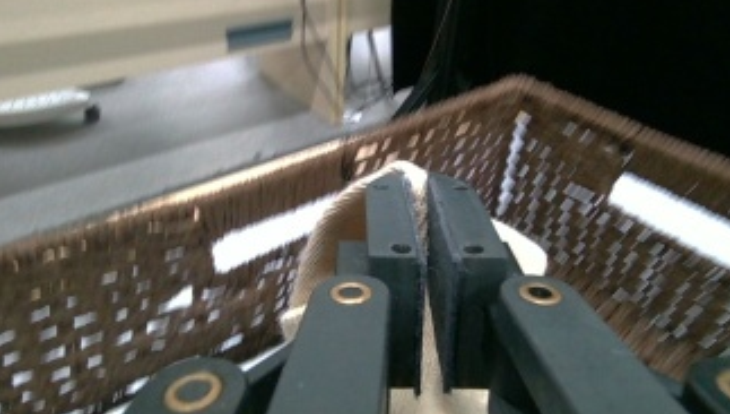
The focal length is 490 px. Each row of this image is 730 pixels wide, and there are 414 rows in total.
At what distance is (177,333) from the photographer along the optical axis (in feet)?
0.825

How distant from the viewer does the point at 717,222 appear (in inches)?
10.33

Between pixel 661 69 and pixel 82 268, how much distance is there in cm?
130.9

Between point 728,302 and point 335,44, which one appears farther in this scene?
point 335,44

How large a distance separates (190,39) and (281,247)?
1.258m

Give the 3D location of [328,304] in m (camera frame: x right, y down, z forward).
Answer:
(-0.005, 0.013, 0.069)

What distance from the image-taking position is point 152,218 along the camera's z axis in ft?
0.714

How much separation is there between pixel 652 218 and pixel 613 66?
113.2 centimetres

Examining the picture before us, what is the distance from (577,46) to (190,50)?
1073 millimetres

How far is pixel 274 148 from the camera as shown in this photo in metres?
1.626

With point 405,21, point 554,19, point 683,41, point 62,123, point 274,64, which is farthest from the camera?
point 274,64

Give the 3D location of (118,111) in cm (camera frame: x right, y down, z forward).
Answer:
(-89.7, -34.6, 176.8)

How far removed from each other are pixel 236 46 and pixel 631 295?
1.353m

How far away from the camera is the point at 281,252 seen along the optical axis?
0.274m

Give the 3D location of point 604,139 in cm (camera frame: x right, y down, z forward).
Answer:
(14.7, -4.2, 29.8)

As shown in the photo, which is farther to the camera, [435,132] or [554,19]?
[554,19]

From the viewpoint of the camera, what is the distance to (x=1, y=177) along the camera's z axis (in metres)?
1.435

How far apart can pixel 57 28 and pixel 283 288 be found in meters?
1.208

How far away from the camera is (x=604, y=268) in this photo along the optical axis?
1.068ft

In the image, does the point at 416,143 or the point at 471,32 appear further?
the point at 471,32

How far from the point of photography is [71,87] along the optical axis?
4.073 feet

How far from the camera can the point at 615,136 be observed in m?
0.292

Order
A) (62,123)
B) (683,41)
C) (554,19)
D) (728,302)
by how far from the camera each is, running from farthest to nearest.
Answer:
(62,123), (554,19), (683,41), (728,302)
